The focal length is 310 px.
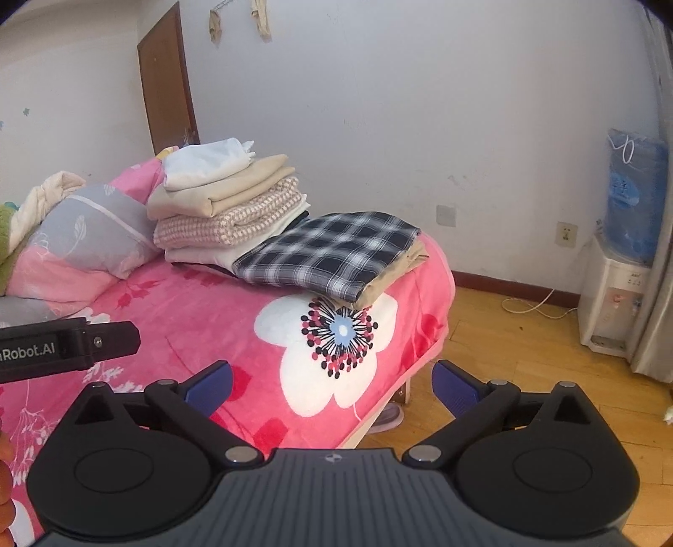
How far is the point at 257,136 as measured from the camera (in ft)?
5.413

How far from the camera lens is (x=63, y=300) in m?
0.530

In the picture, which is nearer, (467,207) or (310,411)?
(310,411)

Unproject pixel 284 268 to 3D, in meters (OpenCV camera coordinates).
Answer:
(-0.072, -0.029, 0.458)

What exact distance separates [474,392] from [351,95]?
145.3 cm

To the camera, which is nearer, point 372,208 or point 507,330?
point 507,330

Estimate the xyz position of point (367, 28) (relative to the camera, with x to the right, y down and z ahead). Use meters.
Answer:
(0.145, -1.112, 1.000)

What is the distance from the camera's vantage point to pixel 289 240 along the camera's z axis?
0.536 metres

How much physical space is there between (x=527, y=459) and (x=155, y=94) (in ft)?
9.894

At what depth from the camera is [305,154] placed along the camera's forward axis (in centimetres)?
153.2

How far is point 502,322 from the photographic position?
110.8cm

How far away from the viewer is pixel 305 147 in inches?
59.60

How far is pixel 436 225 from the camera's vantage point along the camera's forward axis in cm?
132.7

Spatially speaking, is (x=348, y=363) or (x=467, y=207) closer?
(x=348, y=363)

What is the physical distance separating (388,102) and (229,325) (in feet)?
3.844

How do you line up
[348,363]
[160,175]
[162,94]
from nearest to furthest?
[348,363] → [160,175] → [162,94]

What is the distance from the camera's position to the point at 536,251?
1.100 meters

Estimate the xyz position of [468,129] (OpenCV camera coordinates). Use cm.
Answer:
(52.9, -62.2, 103.6)

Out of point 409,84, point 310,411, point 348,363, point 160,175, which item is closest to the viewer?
point 310,411

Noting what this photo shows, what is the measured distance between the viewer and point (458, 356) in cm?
100.9

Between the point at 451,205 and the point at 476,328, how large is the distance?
52.3 centimetres

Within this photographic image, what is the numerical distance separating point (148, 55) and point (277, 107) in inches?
67.53

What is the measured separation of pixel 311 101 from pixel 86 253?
124.1cm
